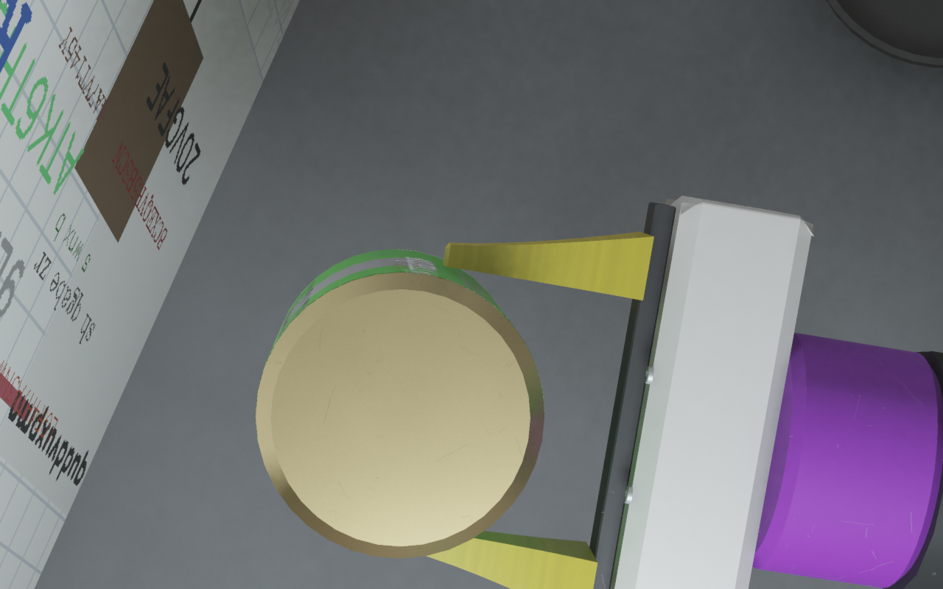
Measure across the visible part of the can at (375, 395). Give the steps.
True size ≈ 7.4 cm
Endpoints: (272, 348), (533, 467)
Size in the image = √((533 − 272)² + (467 − 348)²) = 287 px
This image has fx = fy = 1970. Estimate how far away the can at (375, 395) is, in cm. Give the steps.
Depth = focal length × true size ÷ size in the image = 1970 × 7.4 ÷ 287 = 50.8 cm
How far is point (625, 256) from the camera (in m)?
0.54
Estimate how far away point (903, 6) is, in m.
0.81
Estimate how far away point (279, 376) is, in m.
0.50
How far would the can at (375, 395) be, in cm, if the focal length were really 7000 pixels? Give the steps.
Depth = focal length × true size ÷ size in the image = 7000 × 7.4 ÷ 287 = 180.5 cm
